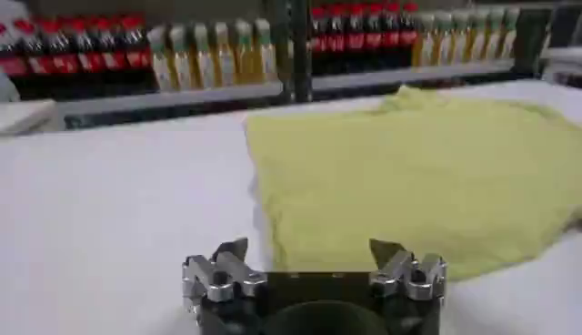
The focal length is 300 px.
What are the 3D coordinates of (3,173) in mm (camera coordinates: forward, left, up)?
(409, 395, -3)

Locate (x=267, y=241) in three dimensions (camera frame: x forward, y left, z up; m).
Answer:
(0.271, 0.022, -0.063)

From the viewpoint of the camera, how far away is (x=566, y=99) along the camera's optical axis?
60.5cm

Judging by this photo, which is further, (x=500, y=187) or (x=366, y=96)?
(x=366, y=96)

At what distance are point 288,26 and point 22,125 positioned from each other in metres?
0.729

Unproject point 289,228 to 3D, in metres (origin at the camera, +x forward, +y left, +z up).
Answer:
(0.284, 0.002, -0.053)

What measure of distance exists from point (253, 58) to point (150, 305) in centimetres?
97.9

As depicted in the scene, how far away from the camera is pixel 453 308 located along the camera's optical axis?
0.679 ft

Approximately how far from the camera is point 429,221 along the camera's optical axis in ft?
0.933

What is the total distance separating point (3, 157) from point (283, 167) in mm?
429

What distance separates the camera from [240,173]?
1.264 feet

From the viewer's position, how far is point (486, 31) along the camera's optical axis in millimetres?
1192

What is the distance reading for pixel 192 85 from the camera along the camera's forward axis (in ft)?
3.423

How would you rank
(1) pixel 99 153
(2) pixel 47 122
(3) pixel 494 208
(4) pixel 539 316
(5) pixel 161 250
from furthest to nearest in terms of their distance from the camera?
(2) pixel 47 122 > (1) pixel 99 153 > (3) pixel 494 208 > (5) pixel 161 250 > (4) pixel 539 316

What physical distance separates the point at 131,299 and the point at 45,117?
0.710m

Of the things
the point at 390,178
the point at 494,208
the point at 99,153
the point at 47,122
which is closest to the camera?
the point at 494,208

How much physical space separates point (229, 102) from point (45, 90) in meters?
0.603

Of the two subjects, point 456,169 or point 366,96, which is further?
point 366,96

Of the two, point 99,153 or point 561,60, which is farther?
point 561,60

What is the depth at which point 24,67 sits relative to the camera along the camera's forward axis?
0.917 metres

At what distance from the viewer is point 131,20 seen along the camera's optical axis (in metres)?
0.980

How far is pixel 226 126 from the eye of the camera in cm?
53.7

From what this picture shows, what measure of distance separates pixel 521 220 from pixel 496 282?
0.091 m
